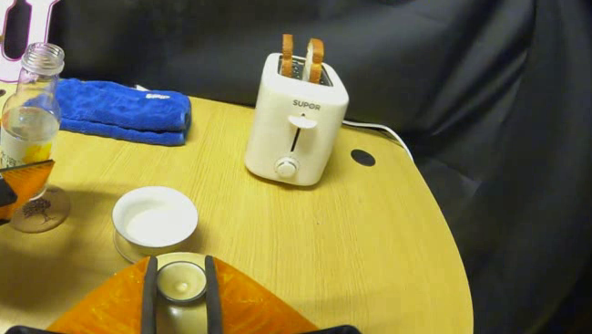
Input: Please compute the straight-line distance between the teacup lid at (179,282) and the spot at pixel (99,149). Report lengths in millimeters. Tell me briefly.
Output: Roughly 392 millimetres in a straight line.
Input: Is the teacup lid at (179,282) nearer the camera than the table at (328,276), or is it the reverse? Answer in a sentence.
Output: It's the teacup lid.
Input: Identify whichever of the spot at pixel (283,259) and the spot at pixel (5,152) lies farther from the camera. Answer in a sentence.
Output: It would be the spot at pixel (283,259).
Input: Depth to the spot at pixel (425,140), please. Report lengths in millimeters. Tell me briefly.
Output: Around 675 millimetres.
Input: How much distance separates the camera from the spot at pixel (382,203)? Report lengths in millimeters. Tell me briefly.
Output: 475 millimetres.
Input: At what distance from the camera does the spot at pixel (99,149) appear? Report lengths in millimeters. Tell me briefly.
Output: 397 millimetres, roughly.
